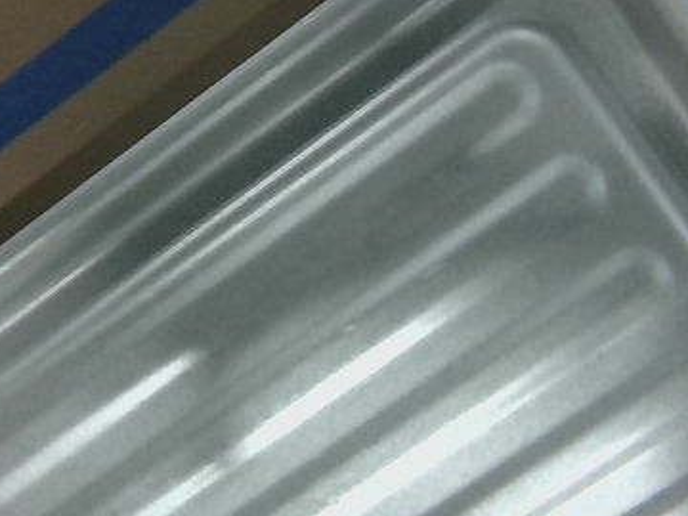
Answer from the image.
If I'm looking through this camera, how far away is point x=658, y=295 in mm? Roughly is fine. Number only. 154
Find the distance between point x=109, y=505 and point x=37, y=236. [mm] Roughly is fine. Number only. 53
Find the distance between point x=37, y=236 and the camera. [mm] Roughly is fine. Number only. 159
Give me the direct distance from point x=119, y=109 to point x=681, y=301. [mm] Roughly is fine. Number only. 108
